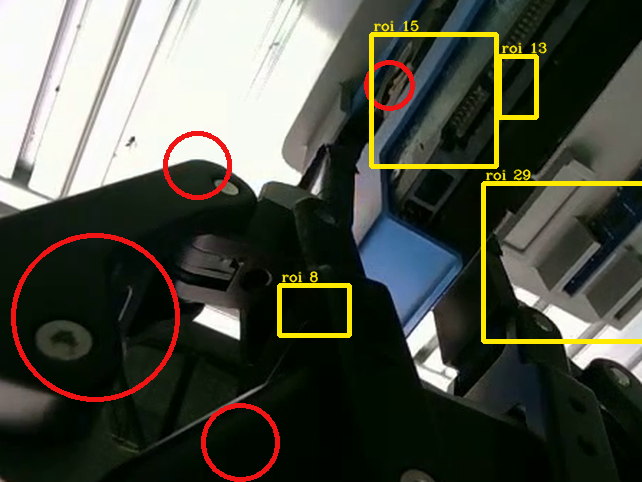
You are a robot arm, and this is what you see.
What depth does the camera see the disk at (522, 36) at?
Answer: about 10.6 cm
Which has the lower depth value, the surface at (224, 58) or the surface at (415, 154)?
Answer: the surface at (415, 154)
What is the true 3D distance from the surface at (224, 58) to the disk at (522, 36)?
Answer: about 17.9 cm
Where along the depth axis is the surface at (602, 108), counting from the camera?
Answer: about 25.3 cm
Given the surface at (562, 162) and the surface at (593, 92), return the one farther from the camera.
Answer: the surface at (562, 162)
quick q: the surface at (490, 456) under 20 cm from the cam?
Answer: yes
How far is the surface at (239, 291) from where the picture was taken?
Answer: about 10.7 cm
